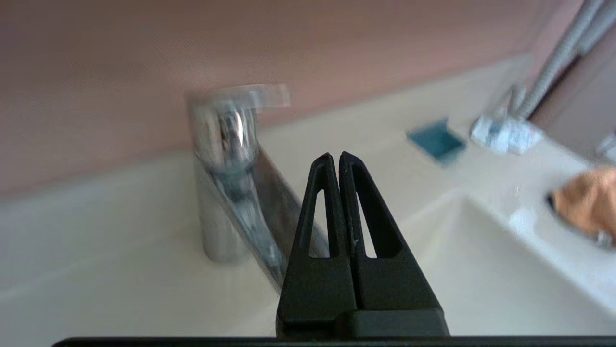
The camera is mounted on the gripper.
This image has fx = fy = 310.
how much deeper in the frame is the surface at <538, 157> than the faucet at pixel <226, 144>
(in metres) A rough figure will do. -> 0.38 metres
i need the depth for the surface at <218, 325>
(in metres) A rough figure will do. -> 0.25 metres
Estimate depth: the surface at <492, 221>. (in metres) A rough figure will do. -> 0.38 metres
Who's farther from the camera here, the surface at <443, 273> or the surface at <49, 237>? -> the surface at <443, 273>
Which is nearer in depth, the surface at <541, 328> or the surface at <104, 140>? -> the surface at <104, 140>
For the log: distance between the surface at <541, 328> and the faucet at pixel <226, 144> (metres)? A rough figure will do. -> 0.40 metres
How far is the surface at <443, 273> to the surface at <104, 140> (metres)? A rough figure will do. -> 0.40 metres
